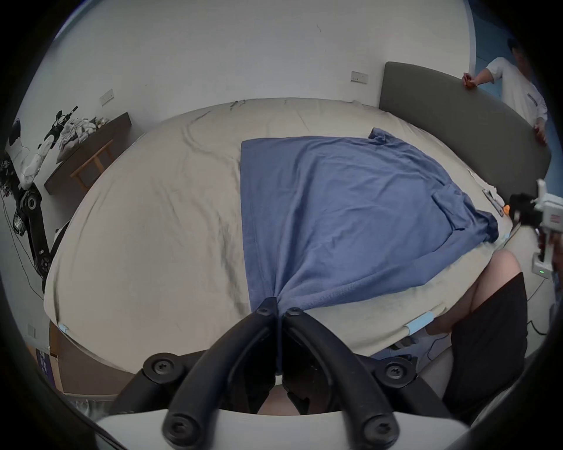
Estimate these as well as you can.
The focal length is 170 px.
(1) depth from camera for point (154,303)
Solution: 17.7 cm.
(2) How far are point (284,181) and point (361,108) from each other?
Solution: 116.9 cm.
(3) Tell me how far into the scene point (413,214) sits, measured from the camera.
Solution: 26.5 cm.
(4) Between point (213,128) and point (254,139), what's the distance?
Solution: 28.6 cm.
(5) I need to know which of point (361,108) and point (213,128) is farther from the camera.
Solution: Point (361,108).
